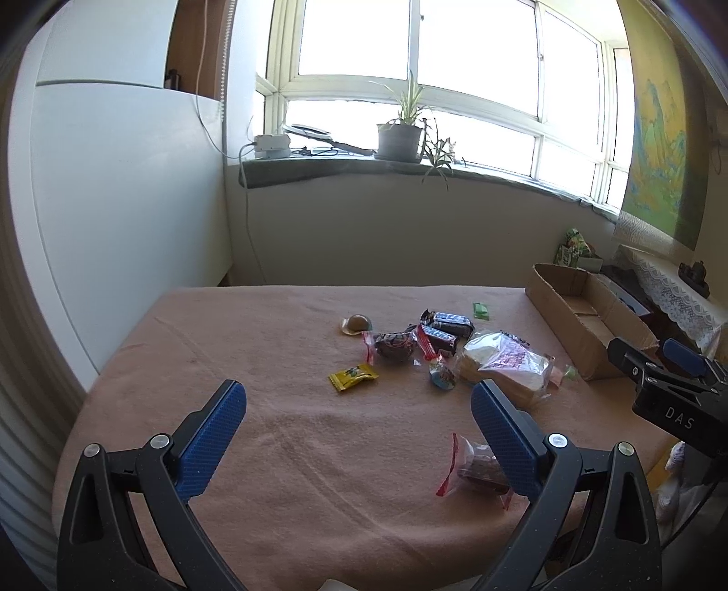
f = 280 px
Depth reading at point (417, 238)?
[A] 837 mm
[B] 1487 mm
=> A
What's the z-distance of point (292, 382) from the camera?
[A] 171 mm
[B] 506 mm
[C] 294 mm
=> C
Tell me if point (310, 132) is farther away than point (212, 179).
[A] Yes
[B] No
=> A
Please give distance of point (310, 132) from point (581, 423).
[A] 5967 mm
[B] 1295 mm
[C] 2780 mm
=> B
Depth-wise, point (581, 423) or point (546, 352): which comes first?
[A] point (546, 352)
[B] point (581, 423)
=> B
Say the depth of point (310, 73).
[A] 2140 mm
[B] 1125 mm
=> B
